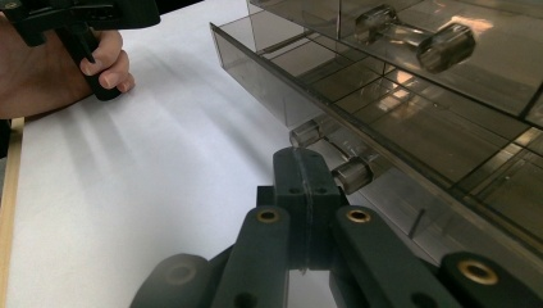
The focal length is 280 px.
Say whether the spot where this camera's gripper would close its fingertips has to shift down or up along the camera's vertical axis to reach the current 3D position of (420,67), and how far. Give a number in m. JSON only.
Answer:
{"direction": "up", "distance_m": 0.034}

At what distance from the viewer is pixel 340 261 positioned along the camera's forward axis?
6.7 cm

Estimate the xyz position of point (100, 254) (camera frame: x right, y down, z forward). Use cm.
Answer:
(-9.2, 5.4, 14.9)

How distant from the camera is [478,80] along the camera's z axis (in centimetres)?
7.8

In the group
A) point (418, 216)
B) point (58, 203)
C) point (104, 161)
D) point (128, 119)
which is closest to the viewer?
point (418, 216)

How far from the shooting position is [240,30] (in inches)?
6.98

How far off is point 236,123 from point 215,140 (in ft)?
0.067

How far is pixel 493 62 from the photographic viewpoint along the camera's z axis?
7.3cm

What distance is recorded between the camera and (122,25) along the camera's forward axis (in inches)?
6.24

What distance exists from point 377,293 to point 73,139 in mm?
253

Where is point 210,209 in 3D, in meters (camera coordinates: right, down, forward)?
(-0.034, 0.032, 0.158)

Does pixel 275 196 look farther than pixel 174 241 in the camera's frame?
No

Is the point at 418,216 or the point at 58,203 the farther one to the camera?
the point at 58,203

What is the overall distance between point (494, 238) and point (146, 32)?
400 mm

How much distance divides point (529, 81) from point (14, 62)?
0.305 metres

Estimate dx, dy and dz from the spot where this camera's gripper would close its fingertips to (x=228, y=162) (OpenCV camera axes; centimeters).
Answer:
(-3.6, -0.1, 6.9)

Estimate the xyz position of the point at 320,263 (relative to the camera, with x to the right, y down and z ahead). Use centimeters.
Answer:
(1.3, 3.0, 7.5)

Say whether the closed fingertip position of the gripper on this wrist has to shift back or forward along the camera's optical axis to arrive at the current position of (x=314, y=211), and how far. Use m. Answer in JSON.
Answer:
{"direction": "back", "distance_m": 0.040}

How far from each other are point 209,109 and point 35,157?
0.463ft

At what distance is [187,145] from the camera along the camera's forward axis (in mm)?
198

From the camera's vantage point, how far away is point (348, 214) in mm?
67

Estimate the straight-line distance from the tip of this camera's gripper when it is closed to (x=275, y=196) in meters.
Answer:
0.037

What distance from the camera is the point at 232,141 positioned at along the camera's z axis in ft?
0.635

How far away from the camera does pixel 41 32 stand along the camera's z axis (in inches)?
6.01

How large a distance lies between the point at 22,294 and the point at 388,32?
205mm

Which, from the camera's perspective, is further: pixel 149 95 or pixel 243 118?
pixel 149 95

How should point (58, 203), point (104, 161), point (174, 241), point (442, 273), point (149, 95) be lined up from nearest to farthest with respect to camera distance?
point (442, 273) → point (174, 241) → point (58, 203) → point (104, 161) → point (149, 95)
